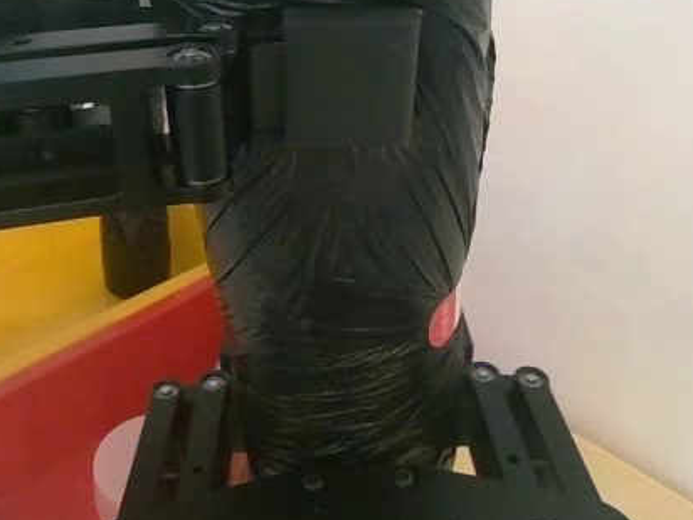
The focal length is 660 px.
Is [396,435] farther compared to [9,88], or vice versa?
[396,435]

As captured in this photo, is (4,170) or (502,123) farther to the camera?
(502,123)

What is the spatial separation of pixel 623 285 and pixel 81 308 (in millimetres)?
355

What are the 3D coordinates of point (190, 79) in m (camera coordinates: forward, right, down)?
(0.086, -0.021, -0.024)

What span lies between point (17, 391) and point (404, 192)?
0.931 feet

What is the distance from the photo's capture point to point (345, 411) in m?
0.130

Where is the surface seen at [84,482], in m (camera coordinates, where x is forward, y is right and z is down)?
(0.360, -0.141, 0.119)

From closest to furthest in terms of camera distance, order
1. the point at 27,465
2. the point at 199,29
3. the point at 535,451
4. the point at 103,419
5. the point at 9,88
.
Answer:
the point at 9,88 → the point at 199,29 → the point at 535,451 → the point at 27,465 → the point at 103,419

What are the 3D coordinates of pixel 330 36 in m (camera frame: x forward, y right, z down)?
(0.088, -0.002, -0.030)

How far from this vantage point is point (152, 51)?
0.090 metres

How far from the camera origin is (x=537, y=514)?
113mm

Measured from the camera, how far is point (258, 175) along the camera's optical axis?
0.102 metres

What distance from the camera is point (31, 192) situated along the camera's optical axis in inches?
3.21

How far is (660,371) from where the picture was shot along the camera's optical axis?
312 mm

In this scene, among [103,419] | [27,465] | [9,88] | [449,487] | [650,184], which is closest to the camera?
[9,88]

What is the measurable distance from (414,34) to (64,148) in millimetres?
49

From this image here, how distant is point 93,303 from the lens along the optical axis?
47.5 cm

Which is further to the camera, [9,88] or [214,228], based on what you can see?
[214,228]

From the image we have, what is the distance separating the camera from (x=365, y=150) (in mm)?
101

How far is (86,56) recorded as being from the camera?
91 millimetres

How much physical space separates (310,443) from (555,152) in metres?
0.217

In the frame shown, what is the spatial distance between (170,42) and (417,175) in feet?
0.143

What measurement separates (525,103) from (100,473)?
0.247 m
